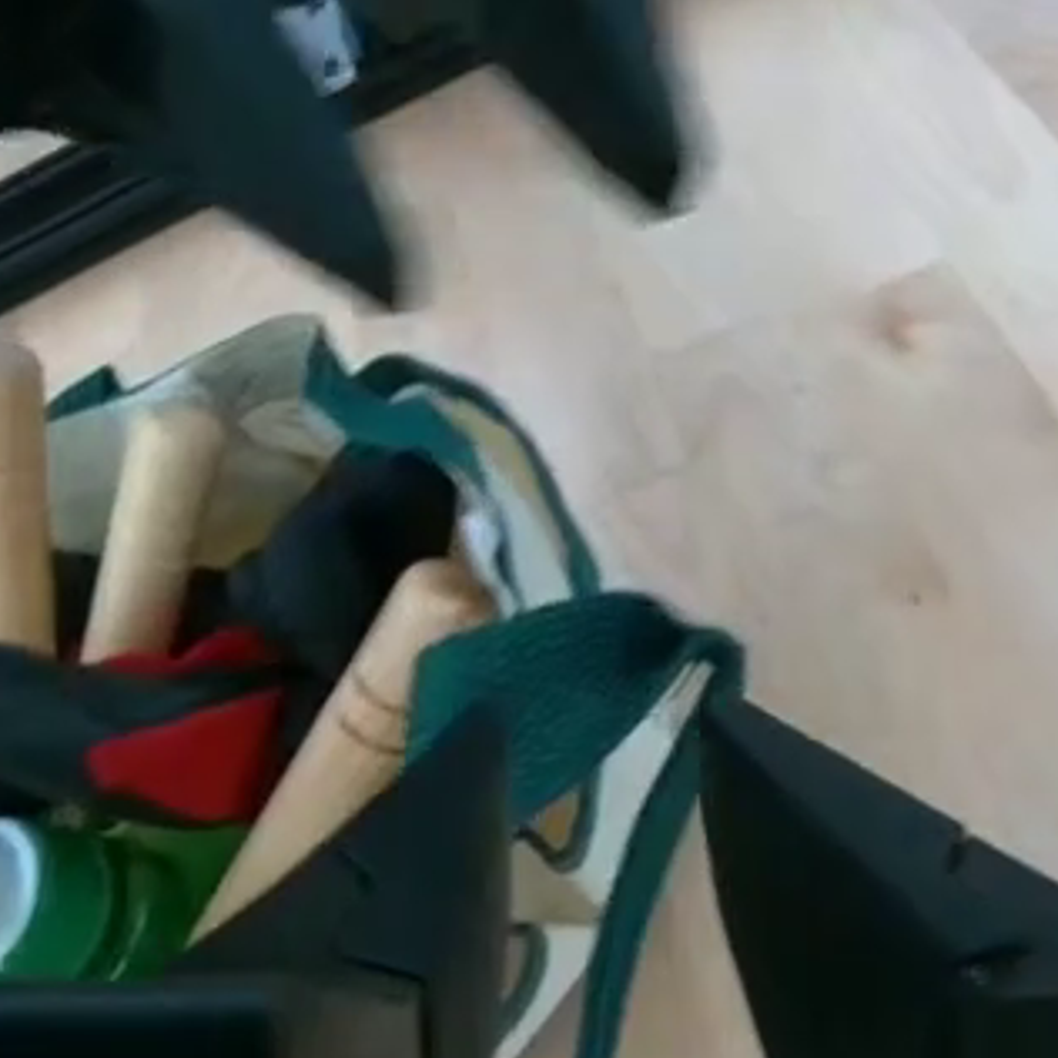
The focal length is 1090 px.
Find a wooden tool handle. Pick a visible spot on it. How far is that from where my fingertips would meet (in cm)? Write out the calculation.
Where the fingertips would meet: at (595, 740), depth ≈ 11.0 cm
Wooden tool handle: at (175, 433), depth ≈ 17.7 cm
Forward = object depth - fingertip depth = 17.7 - 11.0 = 6.7 cm
Right of the fingertips ≈ -6.2 cm
Down from the fingertips ≈ -3.8 cm
Total distance = √(forward² + right² + down²) = √(6.7² + (-6.2)² + (-3.8)²) = 9.9 cm
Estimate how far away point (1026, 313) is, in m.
0.304
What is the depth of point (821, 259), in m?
0.340
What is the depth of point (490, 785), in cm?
8.6
